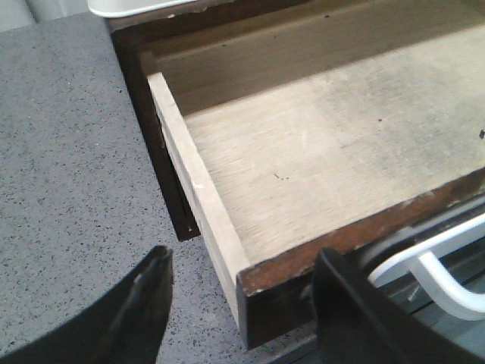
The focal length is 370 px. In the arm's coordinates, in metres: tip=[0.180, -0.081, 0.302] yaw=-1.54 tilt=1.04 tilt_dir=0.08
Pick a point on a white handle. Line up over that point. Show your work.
White handle: at (464, 303)
Spot straight below the gripper: (243, 284)
Error right in the image ≈ 0.085 m
Error up in the image ≈ 0.005 m, ignoring height (the point only appears below the landing spot because of the viewpoint)
Image right, in the arm's axes = (cos(yaw), sin(yaw)) = (cos(-1.54), sin(-1.54)) = (0.031, -1.000)
Image up, in the arm's axes = (-sin(yaw), cos(yaw)) = (1.000, 0.031)
Move = error right * image right + error up * image up = 0.085 * (0.031, -1.000) + 0.005 * (1.000, 0.031) = (0.008, -0.085) m
New position = tip + move = (0.180, -0.081) + (0.008, -0.085) = (0.188, -0.166) m
Length of the move = sqrt(0.008^2 + (-0.085)^2) = 0.085 m
Lined up before moving (within 0.02 m)? 0.085 >= 0.02, so no
